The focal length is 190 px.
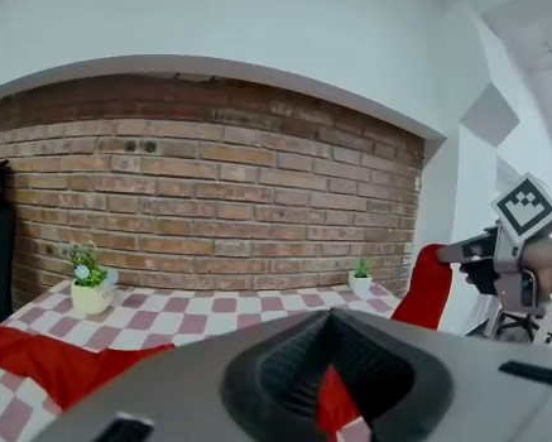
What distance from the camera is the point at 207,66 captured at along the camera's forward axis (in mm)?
449

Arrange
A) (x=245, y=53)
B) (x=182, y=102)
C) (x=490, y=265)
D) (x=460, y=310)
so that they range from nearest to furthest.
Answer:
(x=490, y=265), (x=245, y=53), (x=182, y=102), (x=460, y=310)

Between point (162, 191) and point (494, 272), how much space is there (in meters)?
0.778

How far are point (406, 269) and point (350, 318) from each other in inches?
35.19

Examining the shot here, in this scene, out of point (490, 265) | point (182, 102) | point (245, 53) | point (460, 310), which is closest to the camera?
point (490, 265)

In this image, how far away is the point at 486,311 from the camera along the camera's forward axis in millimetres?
963

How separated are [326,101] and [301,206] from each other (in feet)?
1.287

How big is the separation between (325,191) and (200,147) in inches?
16.93

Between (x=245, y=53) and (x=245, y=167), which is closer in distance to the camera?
(x=245, y=53)

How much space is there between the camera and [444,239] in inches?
22.72

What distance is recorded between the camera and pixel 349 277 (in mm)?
666

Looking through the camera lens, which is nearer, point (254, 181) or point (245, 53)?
point (245, 53)

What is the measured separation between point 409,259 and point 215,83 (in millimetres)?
1061

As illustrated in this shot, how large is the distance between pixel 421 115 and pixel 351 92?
310 millimetres

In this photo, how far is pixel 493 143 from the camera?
0.513 m

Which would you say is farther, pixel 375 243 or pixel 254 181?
pixel 375 243

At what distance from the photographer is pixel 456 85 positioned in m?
0.454

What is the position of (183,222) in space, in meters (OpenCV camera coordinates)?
(-0.286, 0.006, 0.594)

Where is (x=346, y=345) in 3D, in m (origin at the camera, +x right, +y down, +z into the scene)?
(0.032, 0.064, 0.082)

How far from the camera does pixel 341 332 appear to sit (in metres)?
0.088

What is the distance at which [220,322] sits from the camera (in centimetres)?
47.2

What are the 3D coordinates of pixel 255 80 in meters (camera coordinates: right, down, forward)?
(-0.079, -0.414, 0.503)

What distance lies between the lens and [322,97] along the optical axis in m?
0.542
